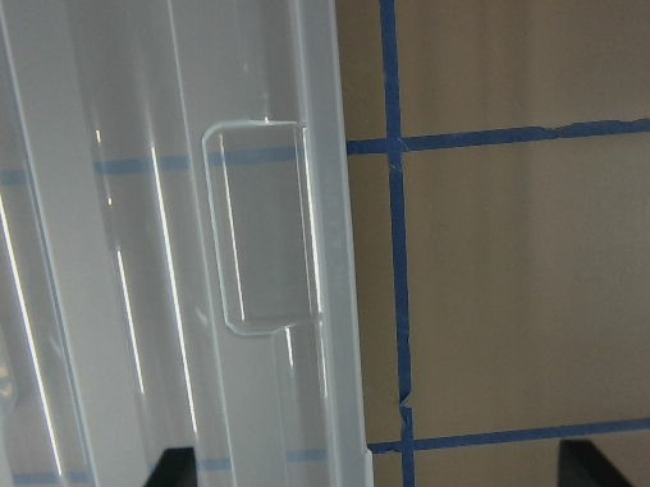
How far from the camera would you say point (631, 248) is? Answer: Approximately 43.7 cm.
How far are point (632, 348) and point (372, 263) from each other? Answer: Somewhere around 21.5 cm.
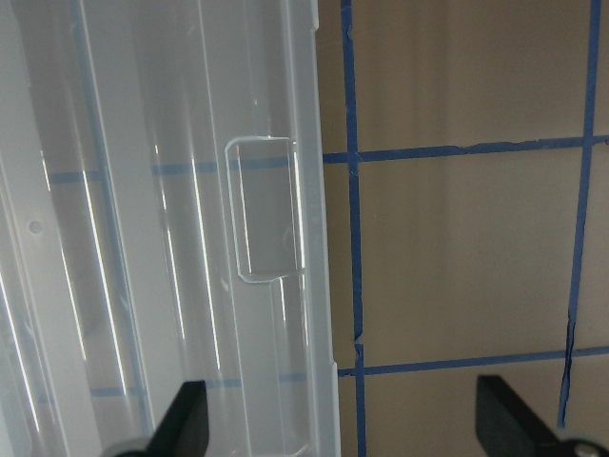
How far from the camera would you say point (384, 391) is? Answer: Approximately 50.4 cm.
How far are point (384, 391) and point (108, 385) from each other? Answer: Somewhere around 30.6 cm.
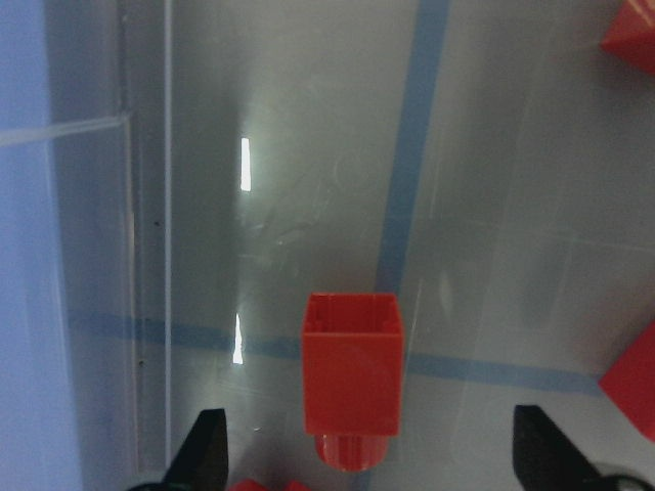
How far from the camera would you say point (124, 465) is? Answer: Approximately 19.9 cm.
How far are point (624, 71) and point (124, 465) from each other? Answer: Somewhere around 23.8 cm.
